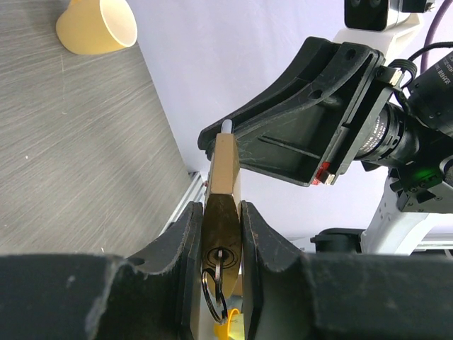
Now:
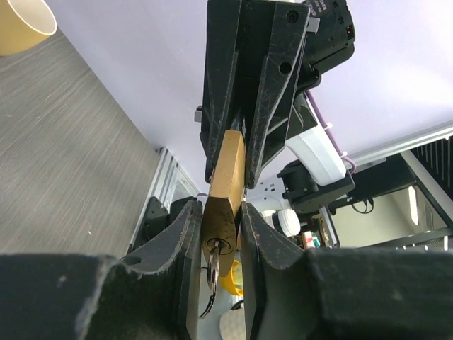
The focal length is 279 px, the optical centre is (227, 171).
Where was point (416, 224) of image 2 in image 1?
hidden
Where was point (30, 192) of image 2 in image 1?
[58, 195]
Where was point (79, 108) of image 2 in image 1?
[130, 117]
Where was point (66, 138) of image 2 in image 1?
[110, 146]
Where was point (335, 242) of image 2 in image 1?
hidden
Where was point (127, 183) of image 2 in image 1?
[153, 203]
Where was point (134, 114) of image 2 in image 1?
[179, 133]
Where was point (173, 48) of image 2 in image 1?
[237, 82]
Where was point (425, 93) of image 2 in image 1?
out of view
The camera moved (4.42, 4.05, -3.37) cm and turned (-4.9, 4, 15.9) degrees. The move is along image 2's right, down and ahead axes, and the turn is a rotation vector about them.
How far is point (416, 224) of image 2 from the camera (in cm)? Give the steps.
In image 1: hidden, so can't triangulate
Depth ≈ 399.3 cm
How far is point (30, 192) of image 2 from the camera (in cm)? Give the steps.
In image 1: (58, 195)
Lens distortion: small
Without the rotation = (58, 195) rotated by (4.9, -4, -15.9) degrees = (43, 222)
Parallax in y = 222 - 192 = 30 px
Pixels from centre = 222 - 171 = 51 px
Depth = (focal length · move down - pixels from centre · move ahead) / parallax = (279 · 4.05 - 51 · (-3.37)) / 30 = (1129.95 - (-171.87)) / 30 = 1301.82 / 30 = 43.4 cm
